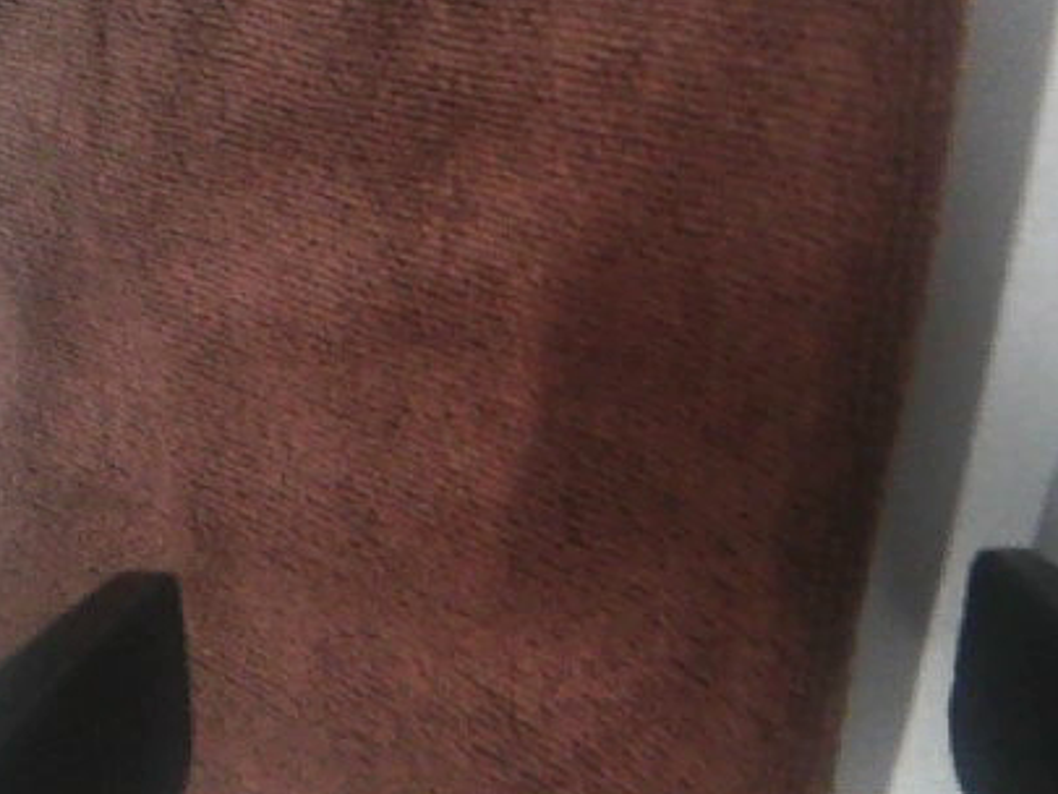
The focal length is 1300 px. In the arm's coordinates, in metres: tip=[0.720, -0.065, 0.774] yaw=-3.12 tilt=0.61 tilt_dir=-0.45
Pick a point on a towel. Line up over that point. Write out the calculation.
Towel: at (432, 338)
Spot straight below the gripper: (684, 584)
Offset right in the image ≈ -0.034 m
Offset up in the image ≈ 0.025 m
Image right, in the arm's axes = (cos(yaw), sin(yaw)) = (cos(-3.12), sin(-3.12)) = (-1.000, -0.022)
Image up, in the arm's axes = (-sin(yaw), cos(yaw)) = (0.022, -1.000)
Move = offset right × image right + offset up × image up = -0.034 × (-1.000, -0.022) + 0.025 × (0.022, -1.000) = (0.035, -0.024) m
Target = tip + move = (0.720, -0.065) + (0.035, -0.024) = (0.755, -0.089) m
Length of the move = √(0.035² + (-0.024)²) = 0.042 m
Lined up to begin with (within 0.02 m)? 0.042 ≥ 0.02, so no
